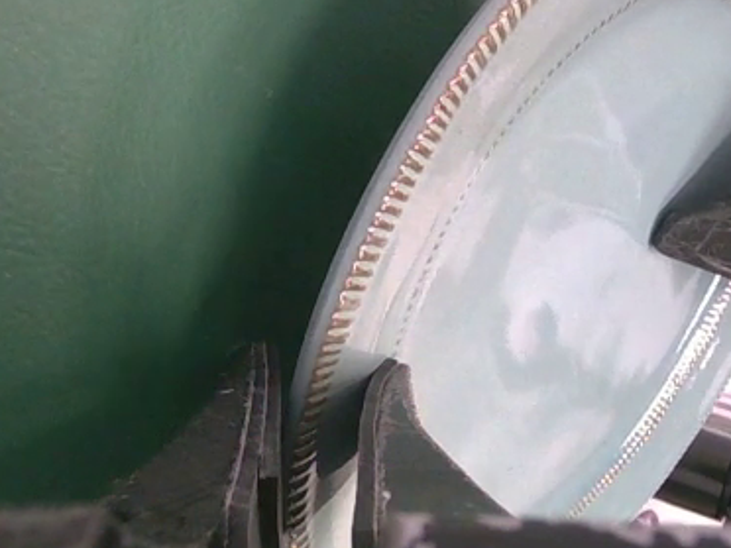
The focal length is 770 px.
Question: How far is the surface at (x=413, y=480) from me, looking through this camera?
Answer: The surface at (x=413, y=480) sits about 0.084 metres away.

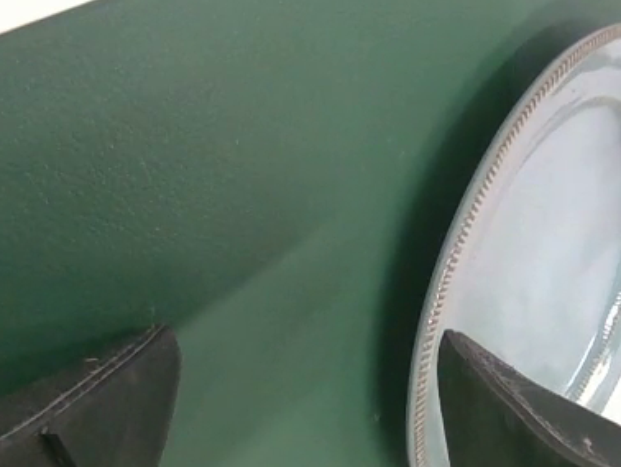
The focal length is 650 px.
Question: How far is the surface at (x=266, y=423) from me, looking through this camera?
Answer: The surface at (x=266, y=423) sits about 0.179 metres away.

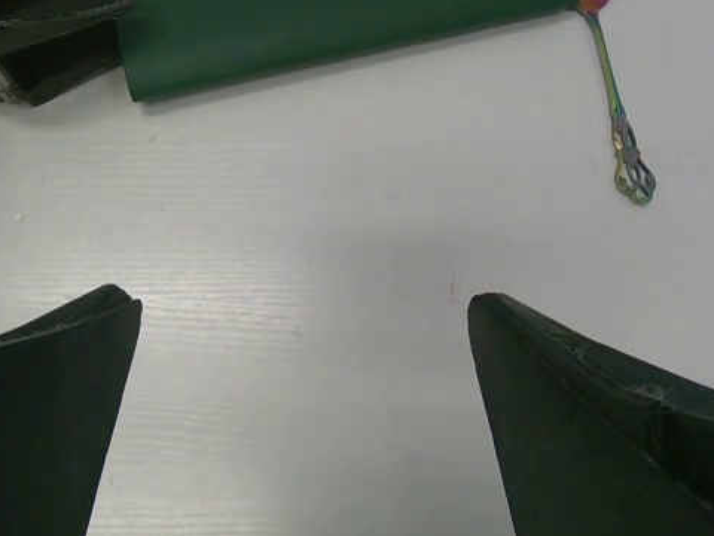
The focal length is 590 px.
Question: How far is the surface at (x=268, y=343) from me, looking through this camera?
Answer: The surface at (x=268, y=343) sits about 0.336 metres away.

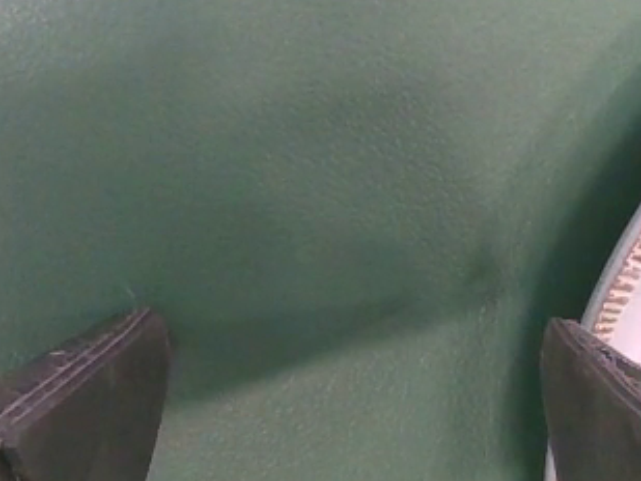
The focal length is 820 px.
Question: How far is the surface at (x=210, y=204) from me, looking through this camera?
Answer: The surface at (x=210, y=204) sits about 0.147 metres away.

